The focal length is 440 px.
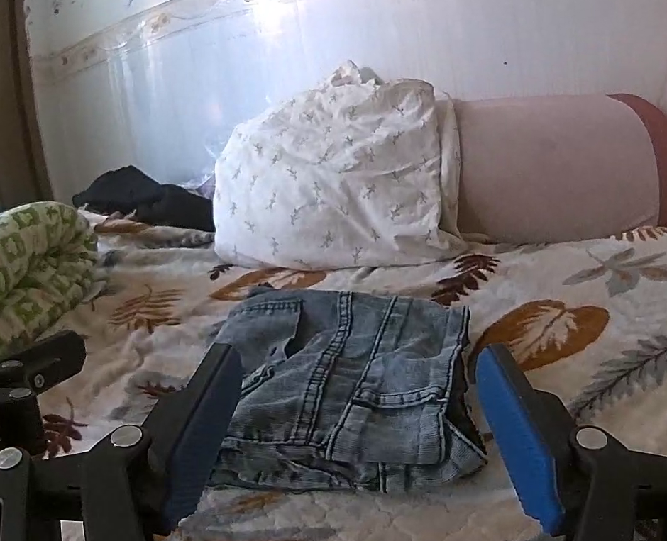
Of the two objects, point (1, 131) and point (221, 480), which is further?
point (1, 131)

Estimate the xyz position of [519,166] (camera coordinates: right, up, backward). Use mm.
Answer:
(284, 156, -610)

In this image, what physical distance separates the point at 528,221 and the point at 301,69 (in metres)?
0.61

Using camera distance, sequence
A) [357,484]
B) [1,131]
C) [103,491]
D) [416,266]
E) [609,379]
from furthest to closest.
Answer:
[1,131], [416,266], [609,379], [357,484], [103,491]

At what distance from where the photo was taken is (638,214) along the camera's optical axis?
56.0 centimetres

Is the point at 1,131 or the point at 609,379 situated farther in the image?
the point at 1,131

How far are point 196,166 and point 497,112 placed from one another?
2.495 feet

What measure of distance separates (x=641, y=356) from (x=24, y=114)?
5.034 feet

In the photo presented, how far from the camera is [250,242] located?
0.64 meters

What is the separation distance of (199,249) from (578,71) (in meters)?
0.84

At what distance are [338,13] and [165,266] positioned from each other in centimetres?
64.4

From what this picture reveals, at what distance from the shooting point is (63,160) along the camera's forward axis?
119.1 cm

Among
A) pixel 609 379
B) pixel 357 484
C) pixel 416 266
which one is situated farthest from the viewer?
pixel 416 266

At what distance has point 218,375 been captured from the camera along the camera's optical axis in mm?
104

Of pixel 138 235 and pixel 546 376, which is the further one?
pixel 138 235

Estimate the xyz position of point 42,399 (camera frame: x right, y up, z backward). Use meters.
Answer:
(-0.295, -0.136, -0.357)

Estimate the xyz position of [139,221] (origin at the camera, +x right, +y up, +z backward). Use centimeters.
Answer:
(-36.8, 8.7, -76.6)

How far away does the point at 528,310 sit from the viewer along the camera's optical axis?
427 millimetres

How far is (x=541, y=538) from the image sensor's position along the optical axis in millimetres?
194

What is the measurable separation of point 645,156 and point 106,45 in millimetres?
1339

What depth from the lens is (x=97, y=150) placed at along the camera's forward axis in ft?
3.80

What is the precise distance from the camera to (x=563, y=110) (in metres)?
0.63

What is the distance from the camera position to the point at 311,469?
24.4 cm
